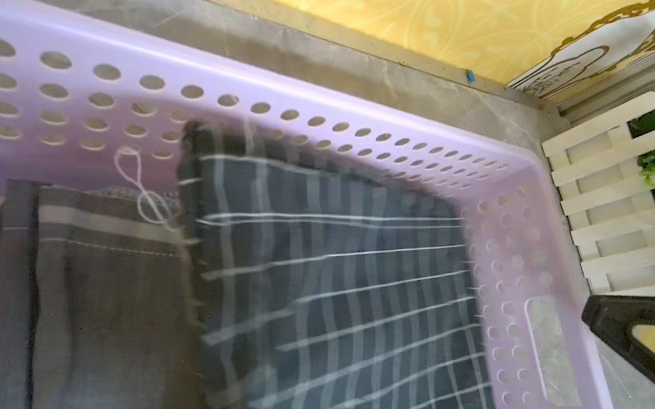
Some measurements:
camera depth of the point at (161, 382): 0.144 m
estimated depth of the point at (367, 172): 0.241 m
the point at (24, 378)-the point at (573, 64) closer to camera: the point at (24, 378)
